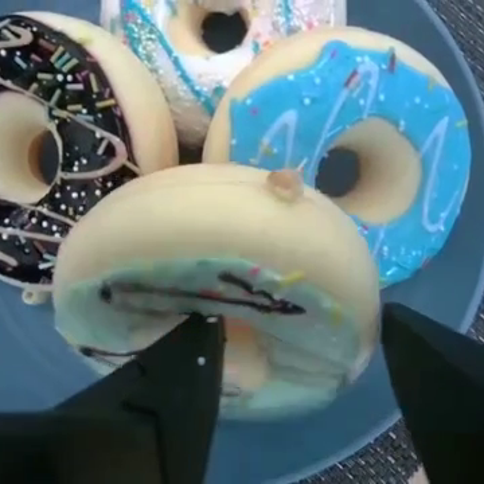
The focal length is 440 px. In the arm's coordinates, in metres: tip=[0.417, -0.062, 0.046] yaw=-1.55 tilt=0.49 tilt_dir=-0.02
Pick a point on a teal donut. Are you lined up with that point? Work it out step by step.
Teal donut: at (221, 222)
Where the gripper would land: (304, 319)
Error right in the image ≈ -0.020 m
Error up in the image ≈ 0.020 m
Image right, in the arm's axes = (cos(yaw), sin(yaw)) = (cos(-1.55), sin(-1.55)) = (0.021, -1.000)
Image up, in the arm's axes = (-sin(yaw), cos(yaw)) = (1.000, 0.021)
Move = error right × image right + error up × image up = -0.020 × (0.021, -1.000) + 0.020 × (1.000, 0.021) = (0.020, 0.020) m
Target = tip + move = (0.417, -0.062) + (0.020, 0.020) = (0.437, -0.042) m
Length of the move = √(0.020² + 0.020²) = 0.028 m
Lined up (within 0.02 m)? 0.028 ≥ 0.02, so no
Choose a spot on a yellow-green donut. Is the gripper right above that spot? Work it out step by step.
Yellow-green donut: at (222, 288)
Where the gripper would land: (304, 319)
Error right in the image ≈ -0.019 m
Error up in the image ≈ 0.007 m
Image right, in the arm's axes = (cos(yaw), sin(yaw)) = (cos(-1.55), sin(-1.55)) = (0.021, -1.000)
Image up, in the arm's axes = (-sin(yaw), cos(yaw)) = (1.000, 0.021)
Move = error right × image right + error up × image up = -0.019 × (0.021, -1.000) + 0.007 × (1.000, 0.021) = (0.007, 0.019) m
Target = tip + move = (0.417, -0.062) + (0.007, 0.019) = (0.424, -0.043) m
Length of the move = √(0.007² + 0.019²) = 0.02025 m
Lined up (within 0.02 m)? 0.02025 ≥ 0.02, so no
